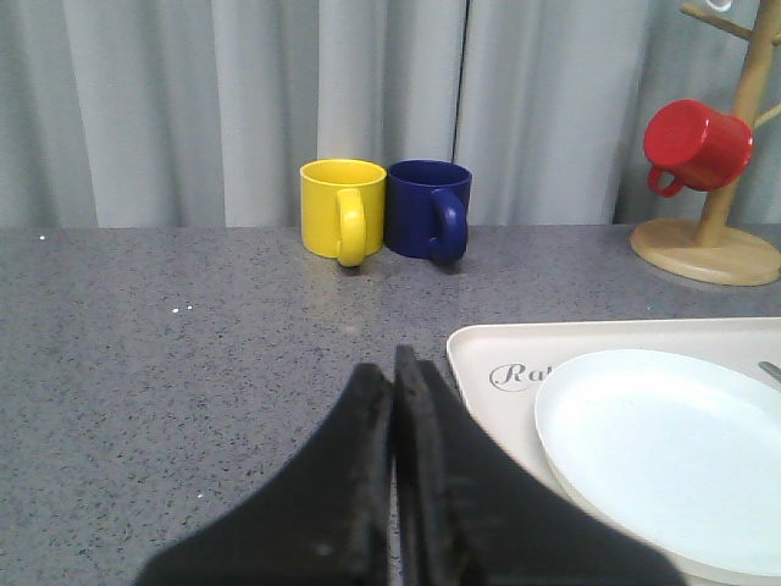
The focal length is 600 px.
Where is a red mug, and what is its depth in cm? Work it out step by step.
Location: (697, 145)
Edges: (692, 101), (704, 190)
Size in pixels = √((704 - 692)² + (190 - 101)²) = 90 px
True size ≈ 8.6 cm
Depth = focal length · true size / size in pixels = 600 · 8.6 / 90 = 57.3 cm
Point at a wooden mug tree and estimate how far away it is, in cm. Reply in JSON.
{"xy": [720, 233], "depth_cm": 63.8}
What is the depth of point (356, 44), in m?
0.606
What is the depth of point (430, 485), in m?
0.082
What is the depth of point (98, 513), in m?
0.321
